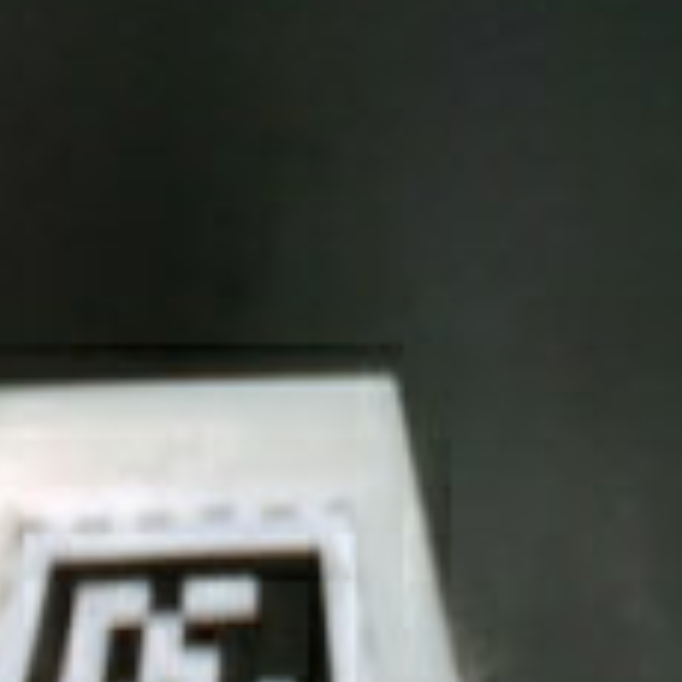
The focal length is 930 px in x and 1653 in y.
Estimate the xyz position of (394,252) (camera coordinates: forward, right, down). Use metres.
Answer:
(0.129, 0.007, -0.007)

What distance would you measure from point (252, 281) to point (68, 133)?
2.7 cm

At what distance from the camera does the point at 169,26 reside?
0.120 meters

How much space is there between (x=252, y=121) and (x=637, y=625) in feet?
0.238

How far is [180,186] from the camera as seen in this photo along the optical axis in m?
0.125

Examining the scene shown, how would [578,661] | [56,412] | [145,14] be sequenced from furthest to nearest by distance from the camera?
[578,661] → [145,14] → [56,412]

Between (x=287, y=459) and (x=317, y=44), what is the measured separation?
1.71 inches

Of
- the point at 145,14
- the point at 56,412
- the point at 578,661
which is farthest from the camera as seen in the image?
the point at 578,661

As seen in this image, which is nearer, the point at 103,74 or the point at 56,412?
the point at 56,412

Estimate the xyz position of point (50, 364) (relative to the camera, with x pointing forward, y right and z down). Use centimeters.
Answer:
(12.9, -4.1, 0.2)

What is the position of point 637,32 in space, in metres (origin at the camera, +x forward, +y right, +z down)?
(0.126, 0.039, -0.023)

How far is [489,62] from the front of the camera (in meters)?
0.125

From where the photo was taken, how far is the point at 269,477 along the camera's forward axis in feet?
0.286

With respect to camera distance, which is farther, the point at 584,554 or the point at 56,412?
the point at 584,554

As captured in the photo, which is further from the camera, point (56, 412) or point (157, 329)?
point (157, 329)

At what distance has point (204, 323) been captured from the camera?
129mm

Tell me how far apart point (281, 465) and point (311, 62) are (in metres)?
0.044

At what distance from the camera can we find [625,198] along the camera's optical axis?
13.1 centimetres

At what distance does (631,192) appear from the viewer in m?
0.131

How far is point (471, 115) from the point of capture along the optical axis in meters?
0.126

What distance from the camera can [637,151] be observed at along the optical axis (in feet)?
0.425

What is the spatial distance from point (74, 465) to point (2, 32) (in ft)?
0.154
